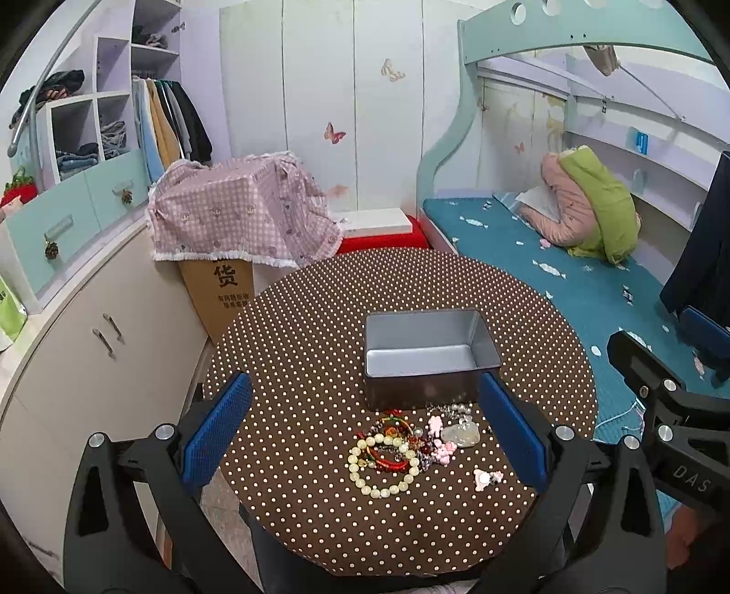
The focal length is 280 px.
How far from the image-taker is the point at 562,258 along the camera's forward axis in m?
1.10

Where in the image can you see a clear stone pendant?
(462, 434)

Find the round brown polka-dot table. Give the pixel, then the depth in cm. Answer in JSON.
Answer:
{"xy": [297, 329], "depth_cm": 41.4}

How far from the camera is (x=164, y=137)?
83.9cm

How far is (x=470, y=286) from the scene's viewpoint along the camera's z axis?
48.2cm

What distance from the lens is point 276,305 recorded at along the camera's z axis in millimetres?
462

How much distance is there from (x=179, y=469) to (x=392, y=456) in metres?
0.24

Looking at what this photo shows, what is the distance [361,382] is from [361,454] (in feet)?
0.32

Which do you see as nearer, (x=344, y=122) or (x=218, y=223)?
(x=218, y=223)

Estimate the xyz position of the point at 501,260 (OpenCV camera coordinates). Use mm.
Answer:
(582, -146, 1096)

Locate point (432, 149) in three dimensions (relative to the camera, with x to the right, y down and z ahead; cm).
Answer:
(40.3, -87.3, 149.2)

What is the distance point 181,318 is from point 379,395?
1124 millimetres

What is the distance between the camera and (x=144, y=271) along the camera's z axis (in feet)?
2.62

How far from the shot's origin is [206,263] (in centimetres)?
101.8

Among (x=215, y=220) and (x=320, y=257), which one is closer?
(x=215, y=220)

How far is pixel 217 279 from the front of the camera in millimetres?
1071

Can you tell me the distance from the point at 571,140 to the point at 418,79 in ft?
3.84

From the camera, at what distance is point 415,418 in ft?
0.94

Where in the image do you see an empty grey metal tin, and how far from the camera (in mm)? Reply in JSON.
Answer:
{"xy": [427, 354], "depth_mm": 360}

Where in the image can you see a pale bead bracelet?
[382, 466]

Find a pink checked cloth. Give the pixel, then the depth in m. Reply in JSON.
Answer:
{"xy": [237, 220], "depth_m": 0.920}

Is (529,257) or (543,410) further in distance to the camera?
(529,257)
